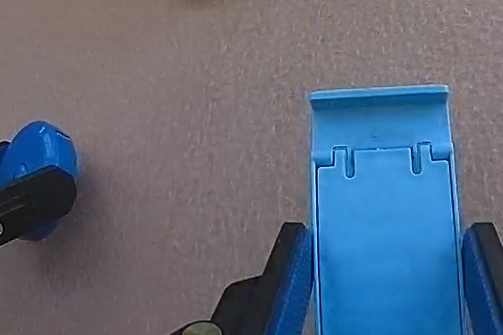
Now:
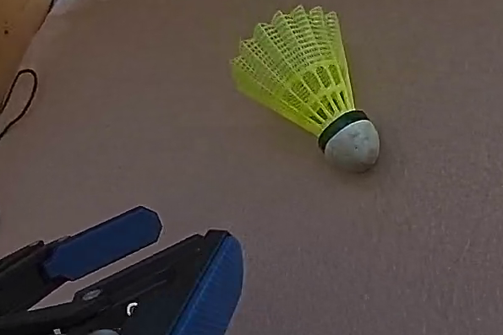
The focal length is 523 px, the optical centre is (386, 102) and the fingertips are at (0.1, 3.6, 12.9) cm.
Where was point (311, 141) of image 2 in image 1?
out of view
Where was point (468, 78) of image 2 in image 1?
out of view
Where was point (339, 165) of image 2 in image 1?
out of view
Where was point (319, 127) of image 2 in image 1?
out of view
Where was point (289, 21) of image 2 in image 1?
out of view
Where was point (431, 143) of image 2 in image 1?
out of view
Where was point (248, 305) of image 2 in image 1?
[95, 146]
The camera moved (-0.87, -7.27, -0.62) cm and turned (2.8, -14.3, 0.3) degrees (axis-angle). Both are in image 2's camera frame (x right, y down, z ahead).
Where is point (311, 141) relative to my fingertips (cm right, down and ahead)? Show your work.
Same point in image 1: out of view, so can't triangulate
Depth ≈ 27.2 cm
Right of the camera = (x - centre x) * depth / focal length = (311 - 386) * 27.2 / 523 = -3.9 cm
Down from the camera = (y - centre y) * depth / focal length = (141 - 102) * 27.2 / 523 = 2.0 cm
From the fingertips = (right, down, depth) - fingertips = (-3.9, 2.0, 27.2) - (0.1, 3.6, 12.9) = (-4.0, -1.6, 14.3) cm
If I closed now, would that point be between the fingertips? no
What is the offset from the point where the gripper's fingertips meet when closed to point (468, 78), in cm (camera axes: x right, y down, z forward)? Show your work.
Same point in image 1: out of view, so can't triangulate
Depth ≈ 24.6 cm
Right of the camera = (x - centre x) * depth / focal length = (468 - 386) * 24.6 / 523 = 3.9 cm
Down from the camera = (y - centre y) * depth / focal length = (78 - 102) * 24.6 / 523 = -1.1 cm
From the fingertips = (right, down, depth) - fingertips = (3.9, -1.1, 24.6) - (0.1, 3.6, 12.9) = (3.8, -4.7, 11.7) cm
If I closed now, would that point be between the fingertips? no
